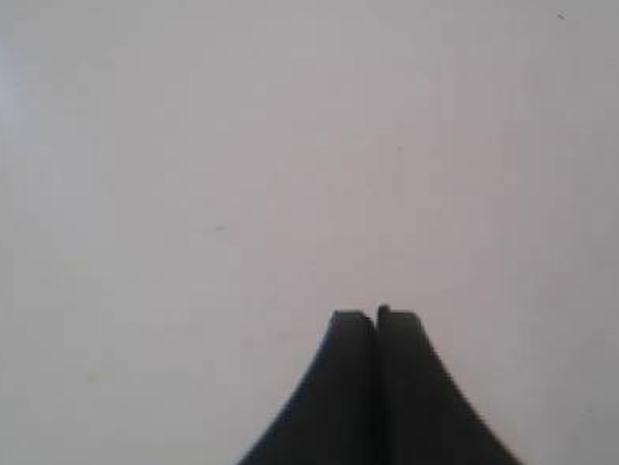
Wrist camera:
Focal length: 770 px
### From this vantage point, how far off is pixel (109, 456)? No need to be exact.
0.28 m

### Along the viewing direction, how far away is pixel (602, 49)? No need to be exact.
0.36 m

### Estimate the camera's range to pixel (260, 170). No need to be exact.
0.35 m

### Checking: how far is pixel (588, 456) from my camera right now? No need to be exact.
0.24 m

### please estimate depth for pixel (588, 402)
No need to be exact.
0.25 m

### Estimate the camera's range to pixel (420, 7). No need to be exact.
0.41 m

